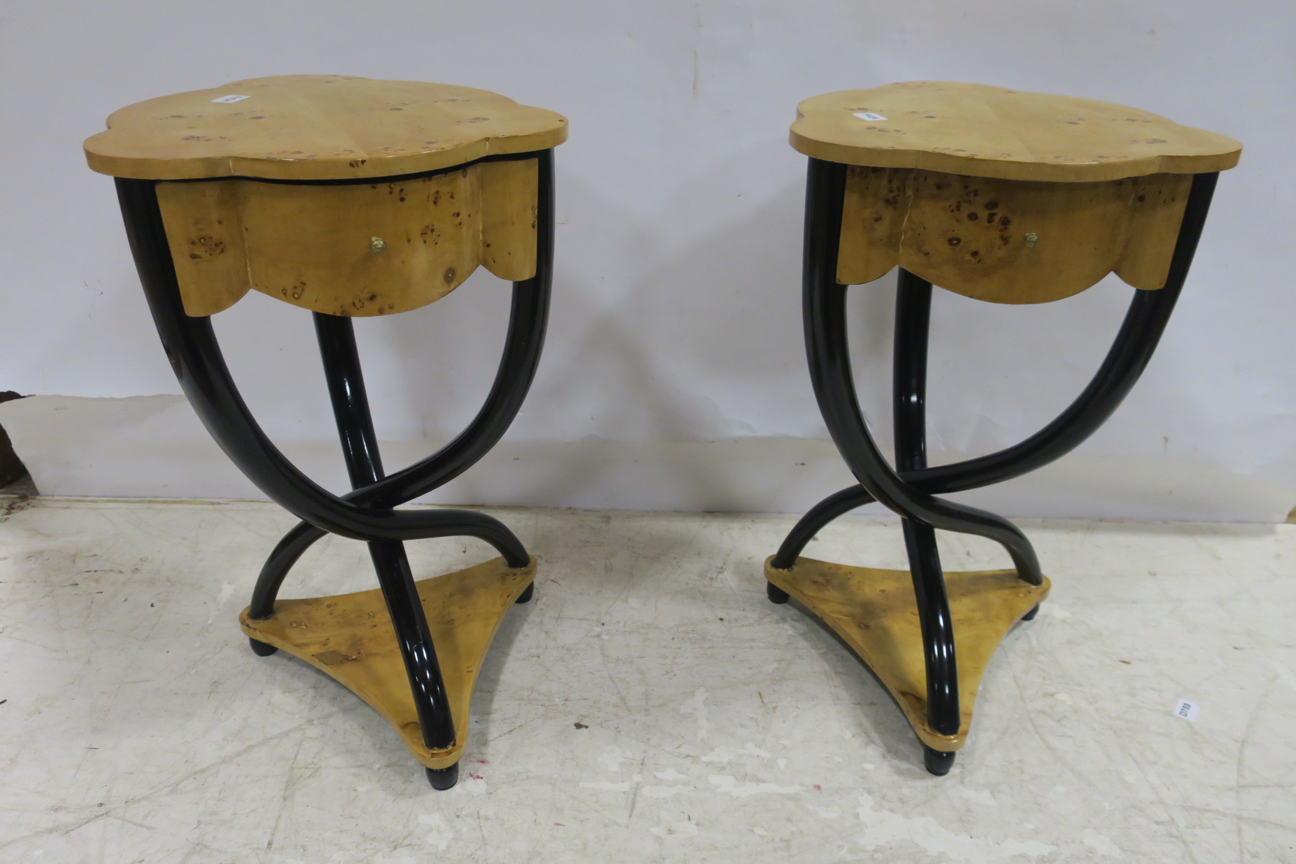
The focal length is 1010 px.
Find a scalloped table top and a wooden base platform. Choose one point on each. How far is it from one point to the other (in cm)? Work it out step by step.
Scalloped table top: pixel (315, 130), depth: about 86.1 cm
Wooden base platform: pixel (378, 655), depth: about 114.1 cm
Offset in the image plane: about 50.8 cm
Depth offset = 114.1 - 86.1 = 28.0 cm
Straight-line distance = sqrt(offset in the image plane^2 + depth offset^2) = sqrt(50.8^2 + 28.0^2) = 58.0 cm
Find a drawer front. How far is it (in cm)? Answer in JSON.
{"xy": [351, 237], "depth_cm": 83.7}
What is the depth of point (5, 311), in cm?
138.5
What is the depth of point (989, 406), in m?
1.439
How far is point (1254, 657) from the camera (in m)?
1.235
